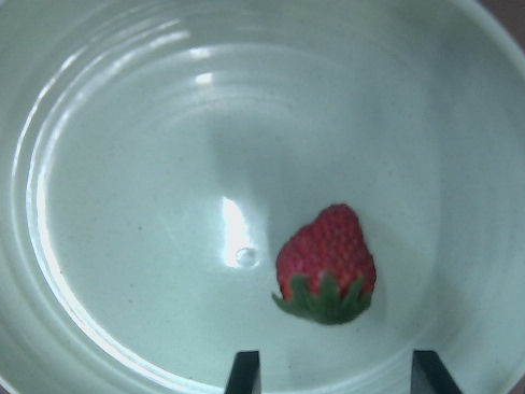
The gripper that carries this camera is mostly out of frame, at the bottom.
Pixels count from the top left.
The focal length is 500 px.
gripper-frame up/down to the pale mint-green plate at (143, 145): 3 inches up
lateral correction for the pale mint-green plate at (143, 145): left
